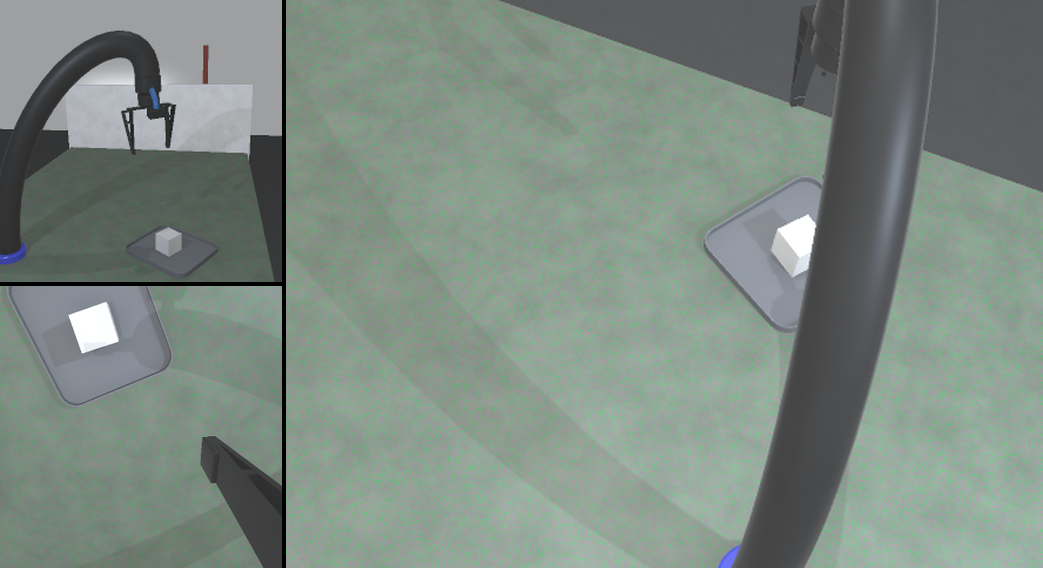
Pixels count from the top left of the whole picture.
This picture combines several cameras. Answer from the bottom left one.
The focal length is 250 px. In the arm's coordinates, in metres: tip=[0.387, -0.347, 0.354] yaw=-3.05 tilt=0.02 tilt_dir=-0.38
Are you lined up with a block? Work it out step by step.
Block: pixel (94, 327)
Where the gripper would land: (114, 360)
Error right in the picture ≈ -0.022 m
Error up in the picture ≈ 0.049 m
Picture right, in the arm's axes = (cos(yaw), sin(yaw)) = (cos(-3.05), sin(-3.05)) = (-0.996, -0.091)
Picture up, in the arm's axes = (-sin(yaw), cos(yaw)) = (0.091, -0.996)
Move = error right * picture right + error up * picture up = -0.022 * (-0.996, -0.091) + 0.049 * (0.091, -0.996) = (0.026, -0.047) m
New position = tip + move = (0.387, -0.347) + (0.026, -0.047) = (0.413, -0.394) m
Length of the move = sqrt(0.026^2 + (-0.047)^2) = 0.054 m
Lined up (within 0.02 m)? 0.054 >= 0.02, so no
